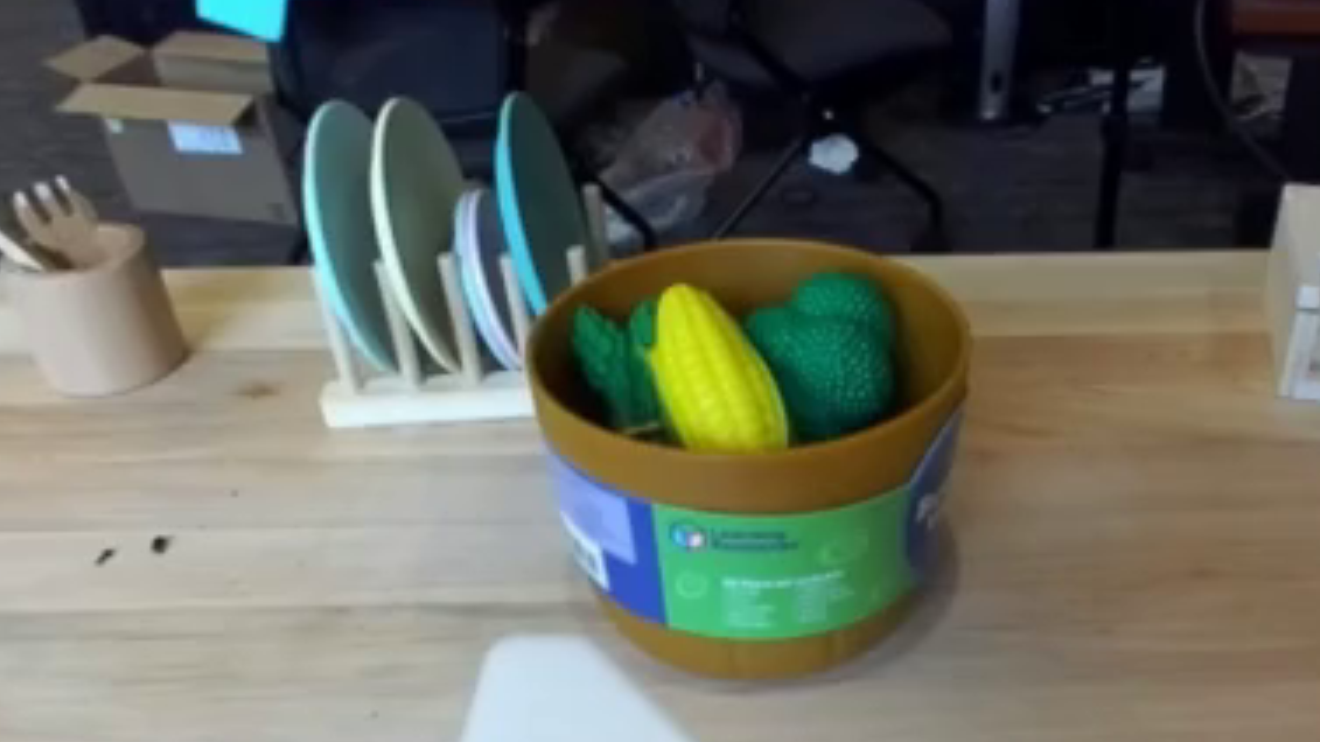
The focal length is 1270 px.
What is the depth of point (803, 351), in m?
0.41
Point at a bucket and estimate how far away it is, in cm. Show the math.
Position in the image: (751, 554)
Edge pixels: (551, 460), (950, 460)
Apparent size = 950 - 551 = 399 px
Physical size ~ 11.8 cm
Depth = focal length * physical size / apparent size = 1270 * 11.8 / 399 = 37.6 cm
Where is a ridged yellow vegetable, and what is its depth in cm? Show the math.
Position in the image: (712, 376)
Edge pixels: (661, 389), (757, 357)
Apparent size = sqrt((757 - 661)**2 + (389 - 357)**2) = 101 px
Physical size ~ 3.1 cm
Depth = focal length * physical size / apparent size = 1270 * 3.1 / 101 = 39.0 cm
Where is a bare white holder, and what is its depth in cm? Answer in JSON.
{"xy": [407, 397], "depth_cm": 53.8}
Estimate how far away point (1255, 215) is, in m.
1.61
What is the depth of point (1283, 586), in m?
0.45
